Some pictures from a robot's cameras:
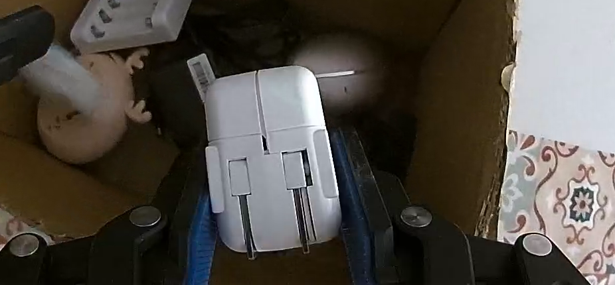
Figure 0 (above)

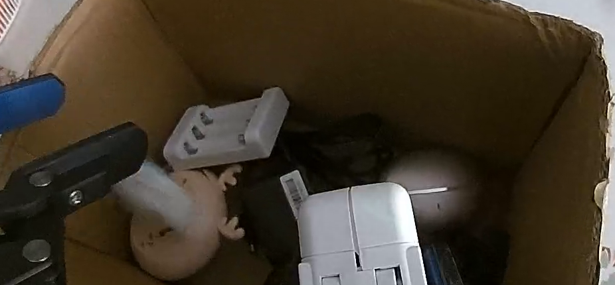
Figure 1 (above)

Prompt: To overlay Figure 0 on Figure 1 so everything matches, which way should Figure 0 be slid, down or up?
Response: down

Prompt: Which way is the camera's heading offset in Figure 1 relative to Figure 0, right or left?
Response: left

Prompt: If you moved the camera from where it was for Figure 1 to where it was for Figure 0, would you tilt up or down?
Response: down

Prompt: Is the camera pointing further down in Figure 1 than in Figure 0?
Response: no

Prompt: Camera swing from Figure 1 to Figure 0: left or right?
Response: right

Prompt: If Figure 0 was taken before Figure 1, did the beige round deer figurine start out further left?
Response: yes

